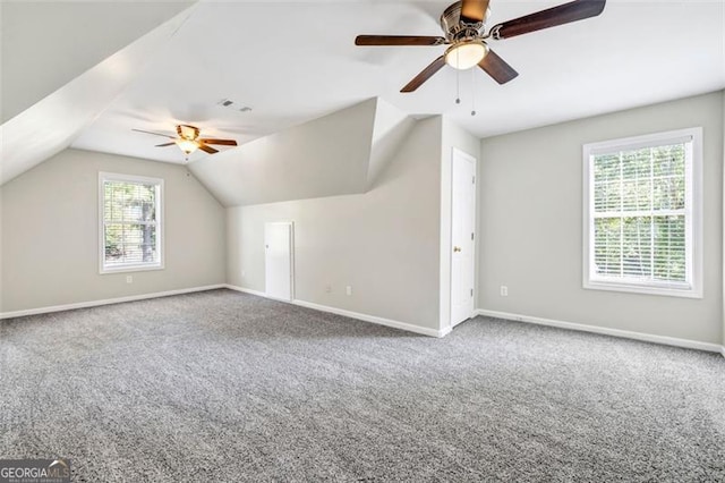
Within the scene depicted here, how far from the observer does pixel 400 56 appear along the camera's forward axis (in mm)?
2312

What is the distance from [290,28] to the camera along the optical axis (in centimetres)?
201

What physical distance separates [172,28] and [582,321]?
487cm

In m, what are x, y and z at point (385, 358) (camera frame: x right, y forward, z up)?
(0.22, 2.95, -1.13)

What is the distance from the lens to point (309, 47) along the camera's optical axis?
7.23ft

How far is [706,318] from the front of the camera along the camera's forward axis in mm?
3043

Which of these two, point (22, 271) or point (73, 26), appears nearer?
point (73, 26)

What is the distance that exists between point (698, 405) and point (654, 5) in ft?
8.69

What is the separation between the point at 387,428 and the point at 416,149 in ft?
9.67

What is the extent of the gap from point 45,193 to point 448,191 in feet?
19.3

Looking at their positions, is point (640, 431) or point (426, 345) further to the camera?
point (426, 345)

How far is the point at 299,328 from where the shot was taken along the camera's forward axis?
12.7ft

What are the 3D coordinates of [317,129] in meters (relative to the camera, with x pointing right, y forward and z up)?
(-0.56, 3.83, 1.40)

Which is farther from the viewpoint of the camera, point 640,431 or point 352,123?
point 352,123

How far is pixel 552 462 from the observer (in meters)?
1.62

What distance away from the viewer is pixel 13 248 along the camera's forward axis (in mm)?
4352

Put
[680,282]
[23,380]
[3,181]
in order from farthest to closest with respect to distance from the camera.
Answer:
[3,181], [680,282], [23,380]

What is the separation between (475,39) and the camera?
1.78 meters

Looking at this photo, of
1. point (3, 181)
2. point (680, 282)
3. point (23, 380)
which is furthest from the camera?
point (3, 181)

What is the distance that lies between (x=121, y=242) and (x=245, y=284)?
224 centimetres

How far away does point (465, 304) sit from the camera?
4098 millimetres

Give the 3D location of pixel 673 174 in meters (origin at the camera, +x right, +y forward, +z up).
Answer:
(3.27, 3.21, 0.71)

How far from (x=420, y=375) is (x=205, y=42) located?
3045 millimetres
